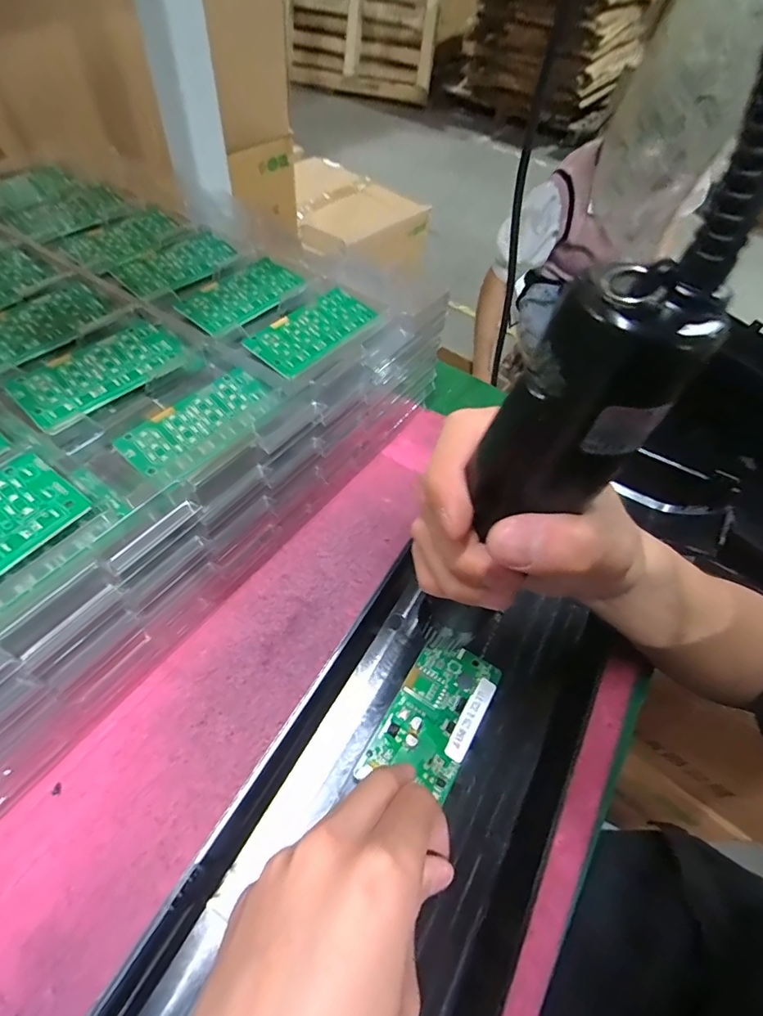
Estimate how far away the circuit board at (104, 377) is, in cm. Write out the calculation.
Endpoints: (22, 410), (171, 334)
Real size: about 10.5 cm
Apparent size = sqrt((171 - 22)^2 + (410 - 334)^2) = 167 px
Focal length: about 480 px
Distance = focal length * real size / apparent size = 480 * 10.5 / 167 = 30.2 cm
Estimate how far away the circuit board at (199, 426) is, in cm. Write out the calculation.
Endpoints: (127, 461), (260, 381)
Real size: about 9.6 cm
Apparent size = sqrt((260 - 127)^2 + (461 - 381)^2) = 155 px
Distance = focal length * real size / apparent size = 480 * 9.6 / 155 = 29.7 cm
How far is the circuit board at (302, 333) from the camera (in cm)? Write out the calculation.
Endpoints: (262, 362), (361, 301)
Real size: about 8.2 cm
Apparent size = sqrt((361 - 262)^2 + (362 - 301)^2) = 116 px
Distance = focal length * real size / apparent size = 480 * 8.2 / 116 = 33.9 cm
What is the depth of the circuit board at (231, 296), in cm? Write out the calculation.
Endpoints: (190, 321), (293, 272)
Real size: about 8.6 cm
Apparent size = sqrt((293 - 190)^2 + (321 - 272)^2) = 114 px
Distance = focal length * real size / apparent size = 480 * 8.6 / 114 = 36.2 cm
